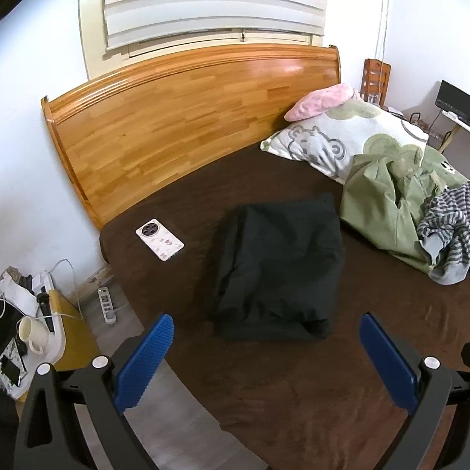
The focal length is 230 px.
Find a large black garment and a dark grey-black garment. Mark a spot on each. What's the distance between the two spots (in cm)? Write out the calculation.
Large black garment: at (283, 255), depth ≈ 53.3 cm
Dark grey-black garment: at (450, 226), depth ≈ 52.8 cm
Difference across the image ≈ 53.0 cm
Depth difference = 53.3 - 52.8 = 0.5 cm
Distance = √(difference across the image² + depth difference²) = √(53.0² + 0.5²) = 53.0 cm
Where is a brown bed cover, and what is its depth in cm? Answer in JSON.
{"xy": [313, 408], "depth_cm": 37.4}
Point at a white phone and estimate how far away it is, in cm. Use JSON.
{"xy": [153, 233], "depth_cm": 62.3}
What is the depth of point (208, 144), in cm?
80.2
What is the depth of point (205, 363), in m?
0.427
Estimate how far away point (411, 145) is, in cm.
66.0
